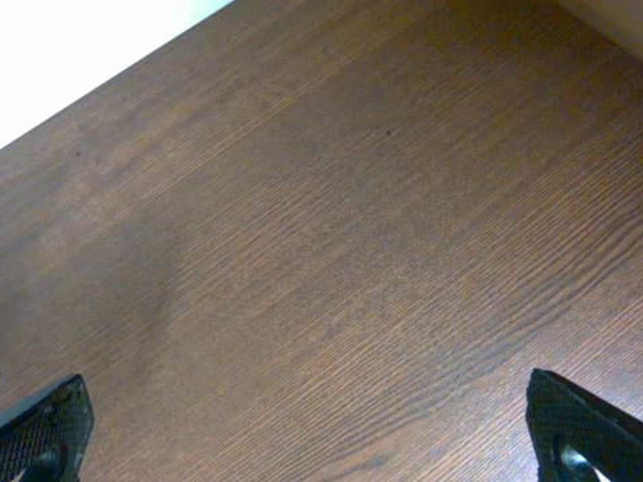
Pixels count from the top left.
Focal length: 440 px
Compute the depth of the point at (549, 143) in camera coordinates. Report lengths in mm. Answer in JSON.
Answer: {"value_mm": 364}
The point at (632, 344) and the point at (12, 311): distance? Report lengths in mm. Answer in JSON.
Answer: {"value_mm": 468}
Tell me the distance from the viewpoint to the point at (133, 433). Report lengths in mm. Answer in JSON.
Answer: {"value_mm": 304}
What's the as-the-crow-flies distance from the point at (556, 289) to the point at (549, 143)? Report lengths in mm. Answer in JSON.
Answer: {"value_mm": 123}
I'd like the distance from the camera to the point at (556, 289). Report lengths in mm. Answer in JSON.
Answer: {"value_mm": 323}
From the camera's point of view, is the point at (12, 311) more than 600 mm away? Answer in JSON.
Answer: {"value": false}
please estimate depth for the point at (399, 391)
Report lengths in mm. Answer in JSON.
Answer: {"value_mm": 305}
